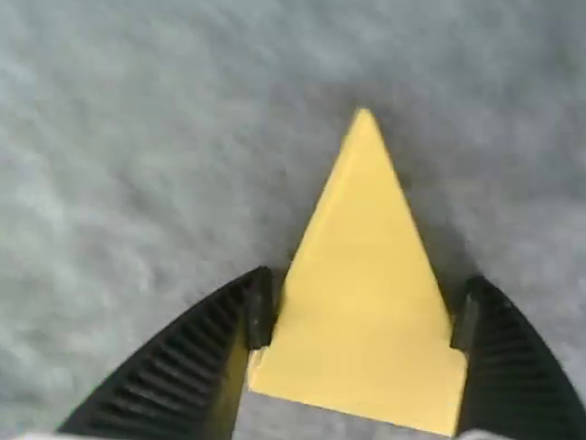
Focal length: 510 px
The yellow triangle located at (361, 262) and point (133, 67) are 5.9 cm apart.
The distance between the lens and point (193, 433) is 8.1 cm.
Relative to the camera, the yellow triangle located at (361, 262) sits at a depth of 10.7 cm.
